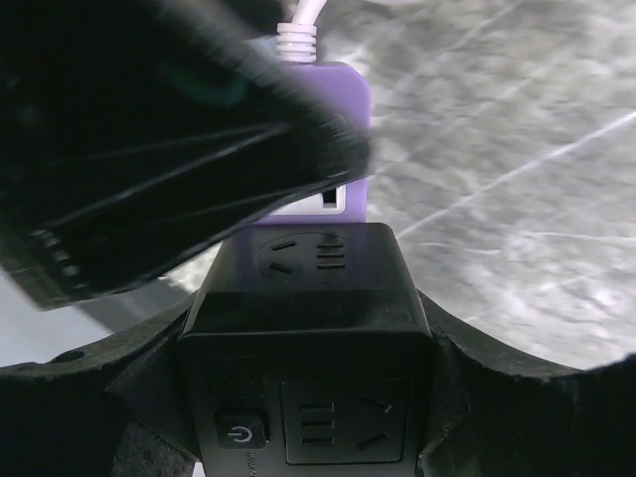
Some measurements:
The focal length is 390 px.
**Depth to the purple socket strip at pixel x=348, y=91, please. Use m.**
Roughly 0.117 m.

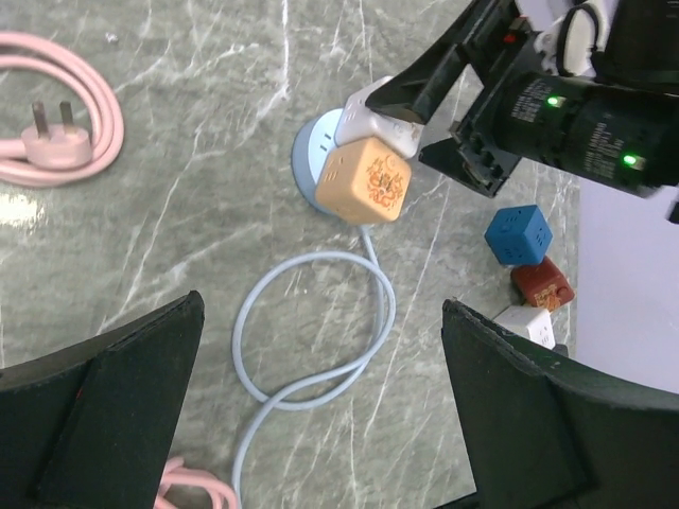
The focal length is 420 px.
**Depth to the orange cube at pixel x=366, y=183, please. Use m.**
Roughly 0.334 m.

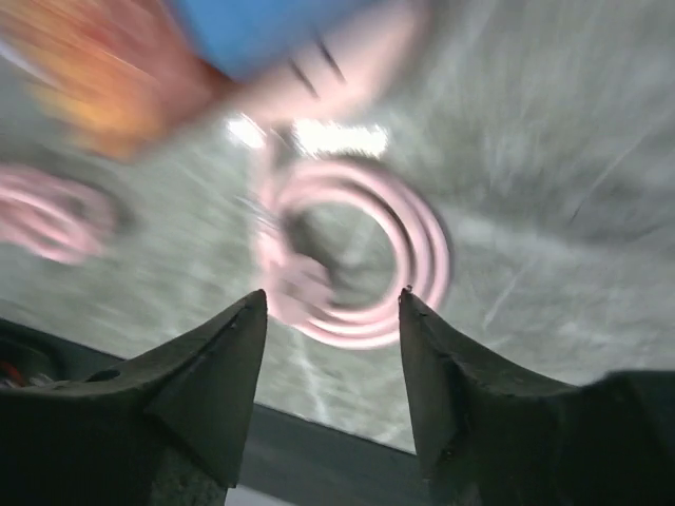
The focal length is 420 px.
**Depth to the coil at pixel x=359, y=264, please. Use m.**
Roughly 0.223 m.

